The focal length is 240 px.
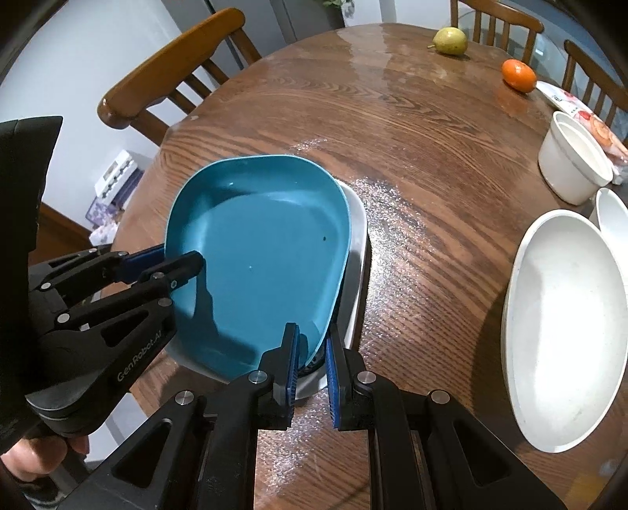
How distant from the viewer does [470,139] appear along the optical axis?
0.176m

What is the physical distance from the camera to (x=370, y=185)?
18.2 centimetres

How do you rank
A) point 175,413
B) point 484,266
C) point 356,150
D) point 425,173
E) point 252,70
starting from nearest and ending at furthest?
point 175,413 → point 484,266 → point 425,173 → point 356,150 → point 252,70

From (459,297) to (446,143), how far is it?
0.146 m

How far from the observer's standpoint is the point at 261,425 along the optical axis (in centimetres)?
6.2

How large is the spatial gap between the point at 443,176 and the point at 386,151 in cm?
5.6

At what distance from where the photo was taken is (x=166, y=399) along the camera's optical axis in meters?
0.159

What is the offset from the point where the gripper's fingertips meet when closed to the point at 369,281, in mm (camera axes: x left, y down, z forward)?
(-38, -28, 29)

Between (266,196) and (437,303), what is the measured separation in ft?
0.425

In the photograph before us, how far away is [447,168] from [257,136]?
0.197 metres

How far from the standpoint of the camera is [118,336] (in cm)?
7.4

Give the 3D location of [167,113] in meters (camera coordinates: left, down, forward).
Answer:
(0.922, -0.994, 1.099)

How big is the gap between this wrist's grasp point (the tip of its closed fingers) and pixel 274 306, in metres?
0.027

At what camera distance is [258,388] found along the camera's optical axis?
0.229 feet

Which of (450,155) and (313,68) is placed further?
(313,68)

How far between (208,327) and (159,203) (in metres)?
0.194

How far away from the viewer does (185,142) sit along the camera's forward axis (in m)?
0.274

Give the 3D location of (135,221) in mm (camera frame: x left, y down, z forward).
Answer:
(225, -61, 245)

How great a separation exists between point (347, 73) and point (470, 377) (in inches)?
14.37

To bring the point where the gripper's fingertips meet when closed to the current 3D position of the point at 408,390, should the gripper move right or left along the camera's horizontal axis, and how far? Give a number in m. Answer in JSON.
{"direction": "right", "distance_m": 0.059}

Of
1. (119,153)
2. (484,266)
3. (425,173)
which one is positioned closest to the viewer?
(484,266)

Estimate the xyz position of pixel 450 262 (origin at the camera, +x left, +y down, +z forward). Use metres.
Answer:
(-0.096, -0.005, 0.149)

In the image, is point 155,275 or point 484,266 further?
point 484,266

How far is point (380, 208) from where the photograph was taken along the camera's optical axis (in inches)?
6.82

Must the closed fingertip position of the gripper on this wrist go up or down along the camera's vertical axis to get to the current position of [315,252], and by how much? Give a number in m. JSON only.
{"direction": "up", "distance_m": 0.045}

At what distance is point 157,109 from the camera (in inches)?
40.46

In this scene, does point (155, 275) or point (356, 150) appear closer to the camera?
point (155, 275)
